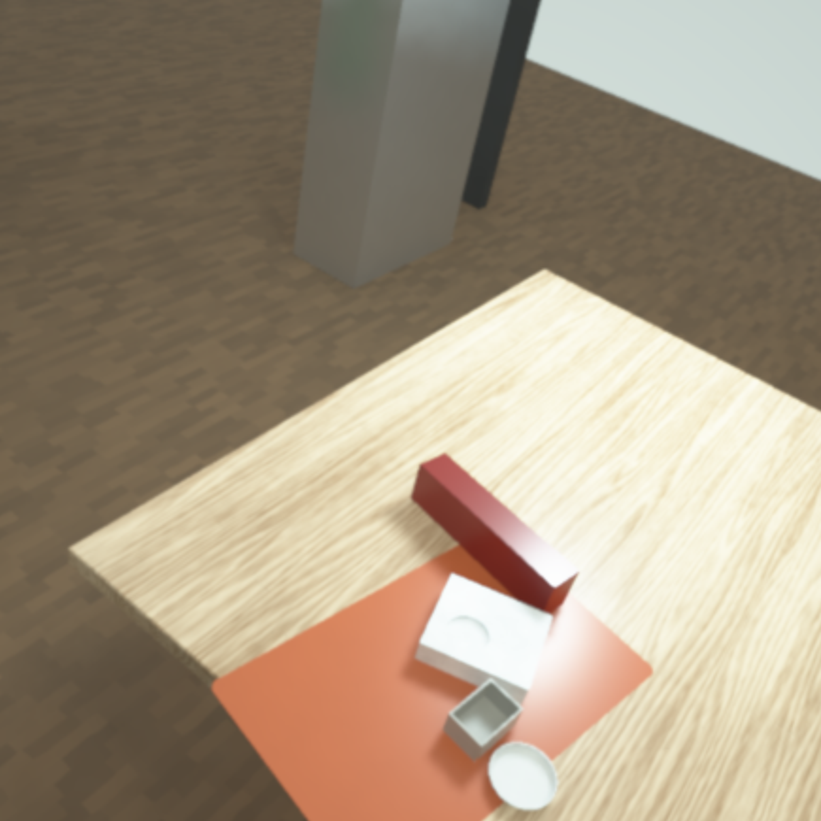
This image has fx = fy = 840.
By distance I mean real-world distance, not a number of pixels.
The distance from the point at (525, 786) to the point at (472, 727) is 0.078 m.
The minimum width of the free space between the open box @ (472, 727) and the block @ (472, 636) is 0.007 m.
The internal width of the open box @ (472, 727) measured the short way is 0.042 m.
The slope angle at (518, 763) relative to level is 1 deg.
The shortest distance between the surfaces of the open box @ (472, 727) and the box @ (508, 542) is 0.132 m.
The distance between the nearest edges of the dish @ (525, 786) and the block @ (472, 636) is 0.052 m.
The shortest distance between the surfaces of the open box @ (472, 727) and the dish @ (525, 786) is 0.008 m.
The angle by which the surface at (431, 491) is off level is 89 deg.
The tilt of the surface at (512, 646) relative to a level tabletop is 0 deg.
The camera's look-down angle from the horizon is 37 deg.
